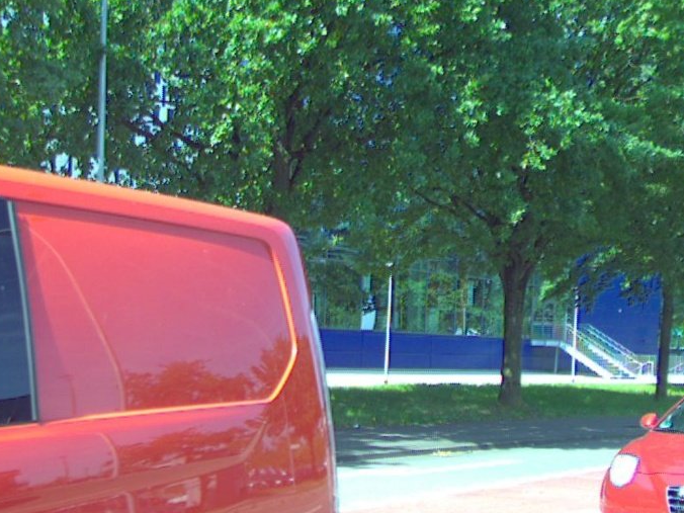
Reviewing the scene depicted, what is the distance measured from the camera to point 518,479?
14081 millimetres

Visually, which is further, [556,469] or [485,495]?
[556,469]

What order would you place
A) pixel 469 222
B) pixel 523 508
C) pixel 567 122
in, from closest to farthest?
1. pixel 523 508
2. pixel 567 122
3. pixel 469 222

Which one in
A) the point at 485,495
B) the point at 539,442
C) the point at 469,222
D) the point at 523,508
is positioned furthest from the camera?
the point at 469,222

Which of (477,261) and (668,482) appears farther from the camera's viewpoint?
(477,261)

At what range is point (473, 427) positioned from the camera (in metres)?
22.7

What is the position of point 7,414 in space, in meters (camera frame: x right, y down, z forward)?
(-0.70, 0.32, 2.01)

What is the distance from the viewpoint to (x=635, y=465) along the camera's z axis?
351 inches

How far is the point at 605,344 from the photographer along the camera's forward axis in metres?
66.7

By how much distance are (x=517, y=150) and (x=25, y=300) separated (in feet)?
55.6

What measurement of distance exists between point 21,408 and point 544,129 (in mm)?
18781

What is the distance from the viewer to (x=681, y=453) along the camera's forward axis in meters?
8.76

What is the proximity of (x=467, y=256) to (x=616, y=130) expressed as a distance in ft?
37.7

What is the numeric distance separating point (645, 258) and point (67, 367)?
37281mm

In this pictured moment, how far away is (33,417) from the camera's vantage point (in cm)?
210

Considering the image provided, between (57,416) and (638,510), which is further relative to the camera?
(638,510)

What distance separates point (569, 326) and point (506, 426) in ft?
119

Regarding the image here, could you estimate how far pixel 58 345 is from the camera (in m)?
2.24

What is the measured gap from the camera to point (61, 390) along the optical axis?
2.21 metres

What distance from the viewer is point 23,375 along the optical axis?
83.2 inches

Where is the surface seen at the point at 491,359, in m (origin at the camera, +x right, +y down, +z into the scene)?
(7.53, 5.39, 56.00)

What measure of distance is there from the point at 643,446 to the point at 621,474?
39 cm

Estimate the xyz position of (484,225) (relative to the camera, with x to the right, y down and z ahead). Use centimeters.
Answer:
(347, -70, 2760)
